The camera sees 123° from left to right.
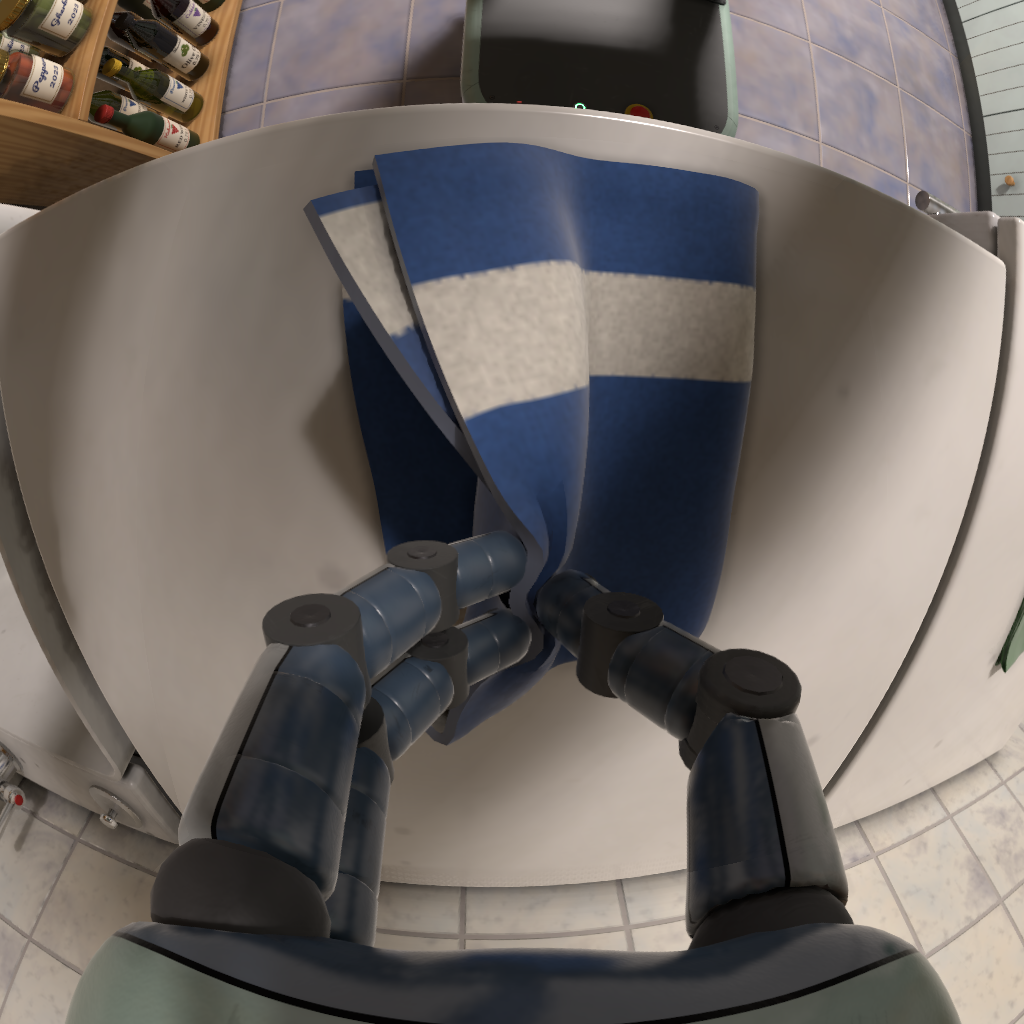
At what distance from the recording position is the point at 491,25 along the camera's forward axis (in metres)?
0.49

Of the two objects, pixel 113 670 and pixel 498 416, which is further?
pixel 113 670

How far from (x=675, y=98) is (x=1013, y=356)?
707 millimetres

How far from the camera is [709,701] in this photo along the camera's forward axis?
2.92 inches

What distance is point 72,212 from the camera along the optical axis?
0.418 feet

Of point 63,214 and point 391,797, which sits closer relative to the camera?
point 63,214

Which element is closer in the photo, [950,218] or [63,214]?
[63,214]

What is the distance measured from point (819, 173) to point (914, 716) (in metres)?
0.42

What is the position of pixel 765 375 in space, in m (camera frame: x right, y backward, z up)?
(0.107, -0.177, 0.058)

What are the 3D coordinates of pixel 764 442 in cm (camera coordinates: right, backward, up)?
(11.1, -18.9, 3.1)

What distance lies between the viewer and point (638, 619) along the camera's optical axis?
99 mm

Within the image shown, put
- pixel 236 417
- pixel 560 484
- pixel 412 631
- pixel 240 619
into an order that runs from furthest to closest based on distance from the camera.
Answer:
pixel 240 619 > pixel 236 417 > pixel 560 484 > pixel 412 631

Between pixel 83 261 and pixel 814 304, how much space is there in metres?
0.34

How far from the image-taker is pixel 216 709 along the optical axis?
0.806 ft

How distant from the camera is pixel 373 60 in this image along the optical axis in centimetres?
68.4

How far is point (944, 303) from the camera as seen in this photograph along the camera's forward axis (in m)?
0.16

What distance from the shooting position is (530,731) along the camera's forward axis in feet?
0.83

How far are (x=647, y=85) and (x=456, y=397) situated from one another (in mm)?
843

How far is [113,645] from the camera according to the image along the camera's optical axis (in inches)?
8.91

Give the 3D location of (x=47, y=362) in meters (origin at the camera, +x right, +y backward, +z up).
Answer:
(-0.242, -0.156, 0.078)

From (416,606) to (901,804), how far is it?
0.67m

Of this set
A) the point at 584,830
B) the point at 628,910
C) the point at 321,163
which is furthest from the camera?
the point at 628,910

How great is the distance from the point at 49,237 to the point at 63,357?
2.62 inches
